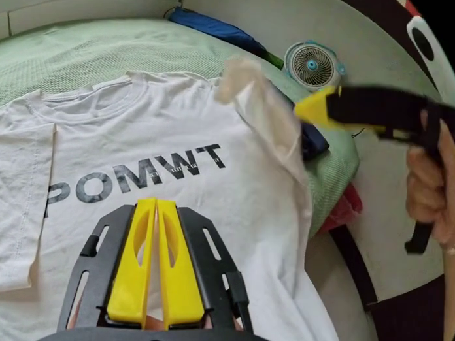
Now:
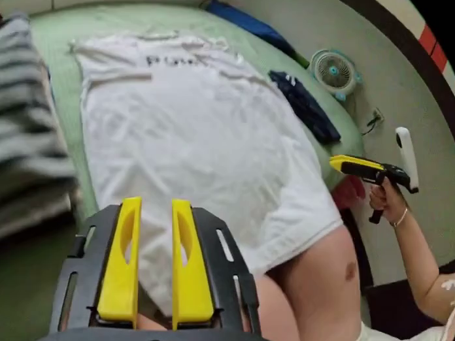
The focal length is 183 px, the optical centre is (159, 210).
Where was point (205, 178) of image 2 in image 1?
[40, 279]
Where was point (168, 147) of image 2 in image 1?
[3, 228]
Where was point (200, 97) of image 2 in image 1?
[84, 126]
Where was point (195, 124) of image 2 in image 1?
[56, 177]
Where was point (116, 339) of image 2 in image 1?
on the gripper
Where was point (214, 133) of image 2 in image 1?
[81, 188]
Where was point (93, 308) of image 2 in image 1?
on the gripper
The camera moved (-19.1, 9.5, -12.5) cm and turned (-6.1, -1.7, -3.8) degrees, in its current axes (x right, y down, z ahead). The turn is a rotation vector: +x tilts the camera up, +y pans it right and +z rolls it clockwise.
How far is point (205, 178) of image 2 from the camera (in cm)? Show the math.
Match in image 1: (40, 279)
Lens distortion: too large to triangulate
Estimated depth ≈ 28.6 cm
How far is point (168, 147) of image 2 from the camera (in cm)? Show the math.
Match in image 1: (3, 228)
Lens distortion: too large to triangulate
Estimated depth ≈ 29.6 cm
